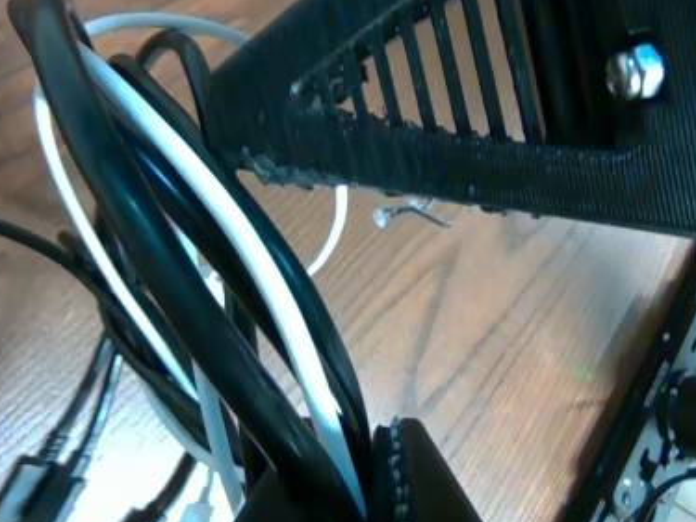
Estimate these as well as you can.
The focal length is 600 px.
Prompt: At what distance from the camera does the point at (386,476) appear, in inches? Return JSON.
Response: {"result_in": 3.1}

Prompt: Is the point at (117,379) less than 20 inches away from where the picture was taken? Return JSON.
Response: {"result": true}

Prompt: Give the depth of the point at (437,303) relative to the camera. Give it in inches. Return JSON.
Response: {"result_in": 14.7}

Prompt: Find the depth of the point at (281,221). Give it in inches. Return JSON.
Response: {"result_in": 12.5}

